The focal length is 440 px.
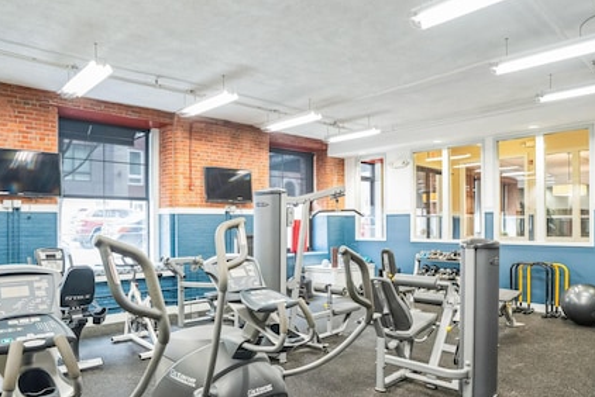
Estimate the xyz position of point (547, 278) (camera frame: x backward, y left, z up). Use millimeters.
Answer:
(-6969, -3951, -1275)

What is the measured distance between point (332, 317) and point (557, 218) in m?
4.29

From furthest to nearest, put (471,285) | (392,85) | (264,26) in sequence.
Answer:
(392,85)
(264,26)
(471,285)

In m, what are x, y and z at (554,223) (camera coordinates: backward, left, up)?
(-7.40, -4.28, -0.43)

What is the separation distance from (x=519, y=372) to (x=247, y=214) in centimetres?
508

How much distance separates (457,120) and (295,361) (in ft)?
17.4

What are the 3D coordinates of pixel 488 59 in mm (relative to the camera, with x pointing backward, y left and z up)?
(-5121, -2150, 1552)

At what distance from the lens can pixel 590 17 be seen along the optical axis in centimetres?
426

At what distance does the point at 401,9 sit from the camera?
4010 mm

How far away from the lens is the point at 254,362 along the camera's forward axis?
2.19 metres

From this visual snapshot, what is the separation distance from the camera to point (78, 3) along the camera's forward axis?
377 cm

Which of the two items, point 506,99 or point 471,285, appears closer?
point 471,285

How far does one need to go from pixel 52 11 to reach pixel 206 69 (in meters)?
1.84

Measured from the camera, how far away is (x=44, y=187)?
18.8 feet

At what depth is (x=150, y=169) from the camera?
746cm

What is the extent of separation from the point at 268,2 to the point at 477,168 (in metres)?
6.25

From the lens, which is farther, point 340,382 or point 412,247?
point 412,247

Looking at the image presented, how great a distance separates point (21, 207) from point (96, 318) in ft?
7.59

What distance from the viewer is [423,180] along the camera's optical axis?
30.4 ft

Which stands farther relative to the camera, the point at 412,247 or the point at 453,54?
the point at 412,247

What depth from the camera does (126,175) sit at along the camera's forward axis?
23.6ft

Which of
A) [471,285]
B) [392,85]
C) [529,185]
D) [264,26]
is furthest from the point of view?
[529,185]

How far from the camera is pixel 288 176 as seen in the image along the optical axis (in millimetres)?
9692
